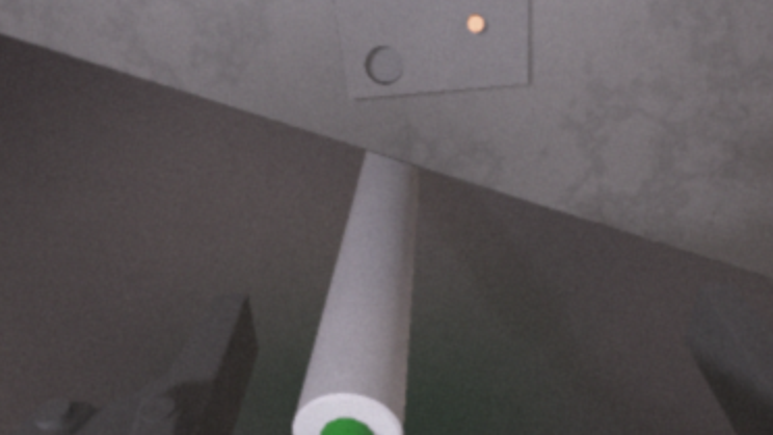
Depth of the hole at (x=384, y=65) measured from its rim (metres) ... 0.008
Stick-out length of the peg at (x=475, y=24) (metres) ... 0.008
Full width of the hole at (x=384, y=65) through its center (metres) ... 0.023
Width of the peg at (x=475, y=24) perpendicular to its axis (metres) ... 0.008
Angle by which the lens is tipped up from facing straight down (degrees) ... 28
